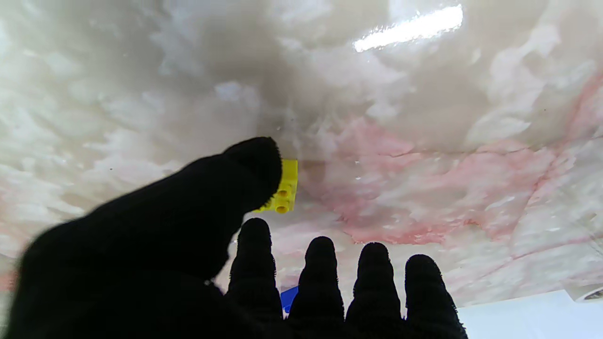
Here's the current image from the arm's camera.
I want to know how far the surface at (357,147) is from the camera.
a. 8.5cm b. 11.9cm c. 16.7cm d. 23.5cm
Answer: c
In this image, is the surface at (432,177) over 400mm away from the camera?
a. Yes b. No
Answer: b
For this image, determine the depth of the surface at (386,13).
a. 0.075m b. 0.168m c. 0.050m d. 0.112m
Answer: d
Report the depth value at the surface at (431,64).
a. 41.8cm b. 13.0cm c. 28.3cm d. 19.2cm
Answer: b
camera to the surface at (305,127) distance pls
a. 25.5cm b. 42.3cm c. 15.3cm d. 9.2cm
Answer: c
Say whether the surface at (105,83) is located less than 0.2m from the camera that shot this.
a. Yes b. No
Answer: a
